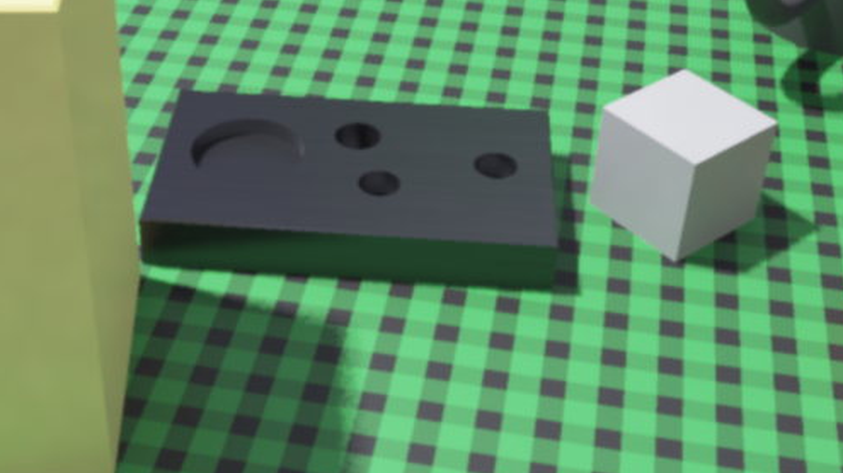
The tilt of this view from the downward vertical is 51 deg.
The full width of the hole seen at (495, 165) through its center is 12 millimetres.
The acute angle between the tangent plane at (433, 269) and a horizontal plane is 90 deg.
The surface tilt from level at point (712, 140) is 0 deg.
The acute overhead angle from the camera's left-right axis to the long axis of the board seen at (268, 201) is 2 deg.
